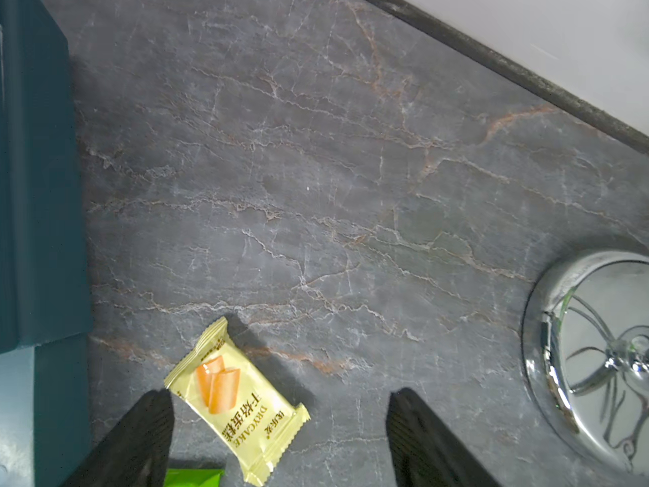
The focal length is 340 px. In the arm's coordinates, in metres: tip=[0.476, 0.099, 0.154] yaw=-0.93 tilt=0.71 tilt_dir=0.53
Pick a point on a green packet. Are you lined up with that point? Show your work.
Green packet: at (191, 486)
Spot straight below the gripper: (261, 344)
Gap right in the picture ≈ -0.041 m
Gap up in the picture ≈ -0.075 m
Picture right, in the arm's axes = (cos(yaw), sin(yaw)) = (cos(-0.93), sin(-0.93)) = (0.598, -0.802)
Picture up, in the arm's axes = (-sin(yaw), cos(yaw)) = (0.802, 0.598)
Move = gap right × picture right + gap up × picture up = -0.041 × (0.598, -0.802) + (-0.075) × (0.802, 0.598) = (-0.085, -0.012) m
Target = tip + move = (0.476, 0.099) + (-0.085, -0.012) = (0.391, 0.087) m
Distance to move = √((-0.085)² + (-0.012)²) = 0.086 m
Lined up (within 0.02 m)? 0.086 ≥ 0.02, so no
